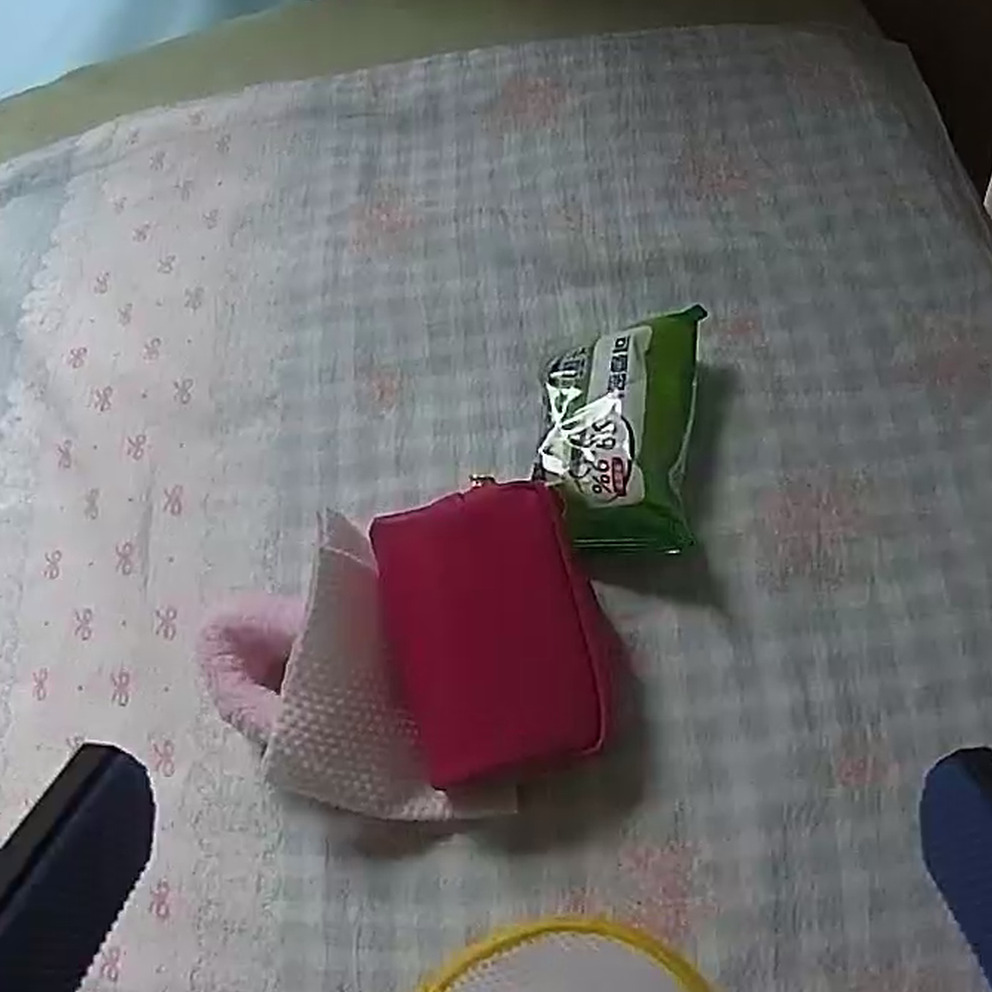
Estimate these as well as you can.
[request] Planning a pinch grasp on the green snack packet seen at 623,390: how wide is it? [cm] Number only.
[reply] 5.5
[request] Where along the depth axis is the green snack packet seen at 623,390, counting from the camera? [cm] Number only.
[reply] 34.7
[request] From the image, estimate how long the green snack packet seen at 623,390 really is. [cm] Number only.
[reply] 8.9
